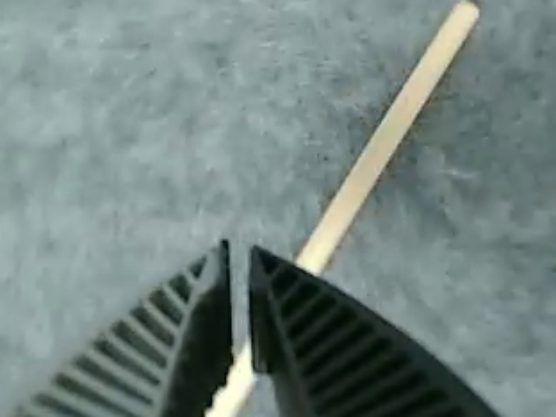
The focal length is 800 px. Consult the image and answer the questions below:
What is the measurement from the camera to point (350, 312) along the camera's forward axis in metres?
0.110

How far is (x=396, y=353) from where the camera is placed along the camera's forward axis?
101mm

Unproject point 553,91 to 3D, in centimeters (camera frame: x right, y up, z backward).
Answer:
(5.7, 2.4, -16.5)

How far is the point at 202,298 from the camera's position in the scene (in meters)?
0.111

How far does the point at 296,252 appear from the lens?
0.175 metres

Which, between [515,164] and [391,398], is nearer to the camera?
[391,398]

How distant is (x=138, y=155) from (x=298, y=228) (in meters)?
0.039

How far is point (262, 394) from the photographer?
0.179m

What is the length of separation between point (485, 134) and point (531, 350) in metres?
0.046

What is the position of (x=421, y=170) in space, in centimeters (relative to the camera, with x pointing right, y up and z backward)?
(3.0, 0.8, -17.0)

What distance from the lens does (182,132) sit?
17.7cm

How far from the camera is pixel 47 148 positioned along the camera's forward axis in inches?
7.19

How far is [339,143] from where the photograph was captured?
0.172 m

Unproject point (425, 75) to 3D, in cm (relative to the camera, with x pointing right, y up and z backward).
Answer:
(3.1, 2.8, -16.9)

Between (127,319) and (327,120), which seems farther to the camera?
(327,120)

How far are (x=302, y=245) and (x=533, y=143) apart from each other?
0.054 meters

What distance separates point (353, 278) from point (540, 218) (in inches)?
1.62

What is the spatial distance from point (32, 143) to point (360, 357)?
10.9 centimetres

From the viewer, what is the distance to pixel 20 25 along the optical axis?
0.182 metres

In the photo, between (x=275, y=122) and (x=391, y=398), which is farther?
(x=275, y=122)

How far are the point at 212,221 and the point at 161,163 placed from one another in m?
0.017
